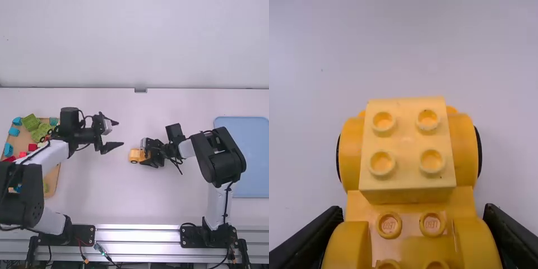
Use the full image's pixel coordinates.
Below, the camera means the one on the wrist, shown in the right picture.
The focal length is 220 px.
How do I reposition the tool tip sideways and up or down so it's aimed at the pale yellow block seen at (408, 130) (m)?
Just 0.002 m to the left and 0.041 m up.

